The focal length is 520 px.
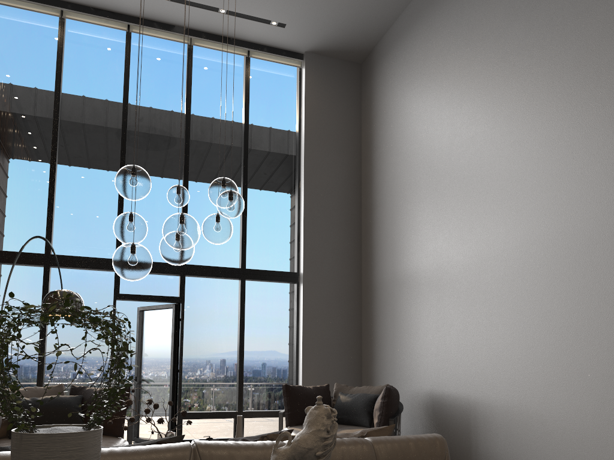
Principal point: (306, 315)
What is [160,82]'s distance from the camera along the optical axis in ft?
24.8

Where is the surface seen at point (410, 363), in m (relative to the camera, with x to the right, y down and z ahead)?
(1.30, 0.60, 6.61)

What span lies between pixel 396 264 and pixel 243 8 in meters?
4.06

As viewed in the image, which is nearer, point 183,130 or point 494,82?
point 494,82

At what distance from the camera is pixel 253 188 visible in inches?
311

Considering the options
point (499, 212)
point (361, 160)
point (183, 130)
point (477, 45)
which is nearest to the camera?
point (499, 212)

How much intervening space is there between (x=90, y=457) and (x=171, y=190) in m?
2.91

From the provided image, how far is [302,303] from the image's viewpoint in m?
7.70

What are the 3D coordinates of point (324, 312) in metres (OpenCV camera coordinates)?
(0.25, -0.04, 7.80)

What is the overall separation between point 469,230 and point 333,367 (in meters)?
3.05

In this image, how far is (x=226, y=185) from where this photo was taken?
12.1 feet

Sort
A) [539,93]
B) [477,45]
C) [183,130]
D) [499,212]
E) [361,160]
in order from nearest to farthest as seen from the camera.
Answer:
[539,93], [499,212], [477,45], [183,130], [361,160]

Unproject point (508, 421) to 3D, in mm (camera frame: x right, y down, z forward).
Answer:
(1883, 994, 4913)

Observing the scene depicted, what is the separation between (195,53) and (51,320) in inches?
298

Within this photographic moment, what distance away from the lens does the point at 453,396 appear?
18.8ft

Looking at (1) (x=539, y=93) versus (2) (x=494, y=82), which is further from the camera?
(2) (x=494, y=82)

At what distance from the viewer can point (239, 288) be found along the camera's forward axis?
764 cm

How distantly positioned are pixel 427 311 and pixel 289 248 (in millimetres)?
2600

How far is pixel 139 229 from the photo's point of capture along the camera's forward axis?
3.76 metres

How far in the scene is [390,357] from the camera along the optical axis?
711cm

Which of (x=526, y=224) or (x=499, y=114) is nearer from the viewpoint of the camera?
(x=526, y=224)

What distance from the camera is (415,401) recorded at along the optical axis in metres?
6.46

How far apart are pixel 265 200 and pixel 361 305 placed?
7.10ft
